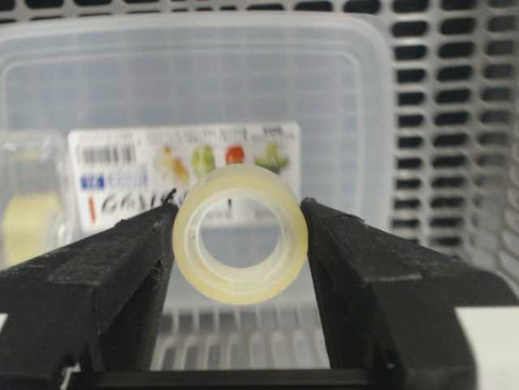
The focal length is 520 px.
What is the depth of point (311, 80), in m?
0.247
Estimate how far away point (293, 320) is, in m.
0.340
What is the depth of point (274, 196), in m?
0.153
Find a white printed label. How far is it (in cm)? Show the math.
Location: (126, 168)
Edge pixels: (75, 183), (300, 151)
Span in the image = √((300 − 75)² + (183 − 151)²) = 227 px
True span ≈ 11.4 cm
Depth = focal length × true span ÷ span in the image = 520 × 11.4 ÷ 227 = 26.1 cm
